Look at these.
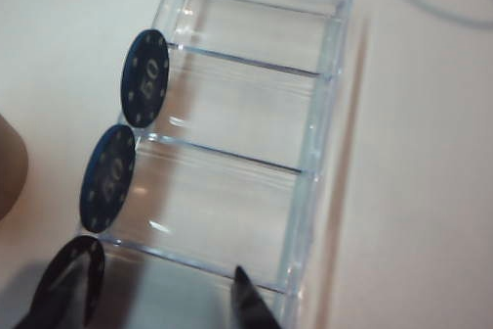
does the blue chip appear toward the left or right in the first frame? Left
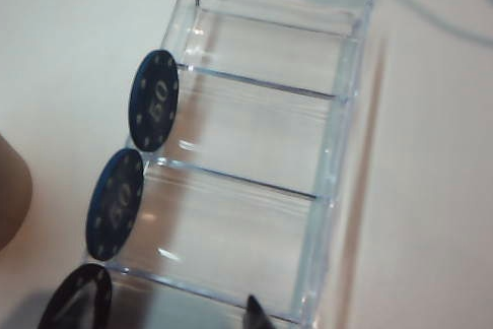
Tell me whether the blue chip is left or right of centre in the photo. Left
